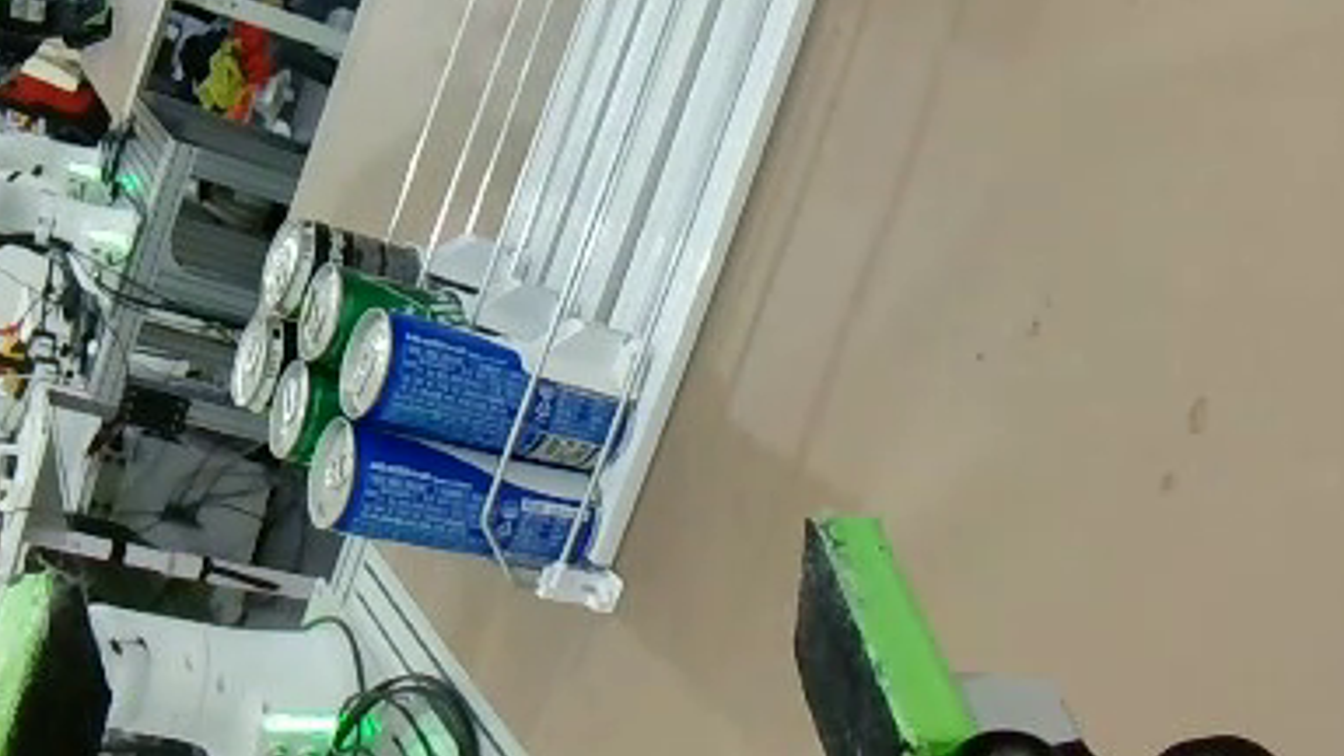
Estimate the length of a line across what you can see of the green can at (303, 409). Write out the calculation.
Actual size ≈ 4.9 cm
Opposite edges: (282, 460), (319, 373)
Size in the image = √((319 - 282)² + (460 - 373)²) = 95 px
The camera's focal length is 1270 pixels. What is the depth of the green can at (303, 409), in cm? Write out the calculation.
Distance from the camera = focal length × actual size / size in the image = 1270 × 4.9 / 95 = 65.5 cm
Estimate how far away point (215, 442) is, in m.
3.33
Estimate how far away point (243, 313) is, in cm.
281.1
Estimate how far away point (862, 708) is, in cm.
11.5
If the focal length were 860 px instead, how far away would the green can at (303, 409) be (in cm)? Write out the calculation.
Distance from the camera = focal length × actual size / size in the image = 860 × 4.9 / 95 = 44.4 cm
